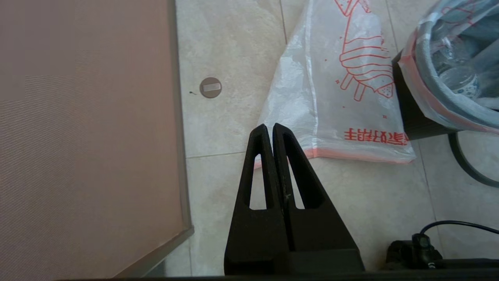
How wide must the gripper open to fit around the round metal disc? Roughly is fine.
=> Approx. 6 cm.
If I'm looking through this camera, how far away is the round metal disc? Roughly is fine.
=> Approx. 70 cm.
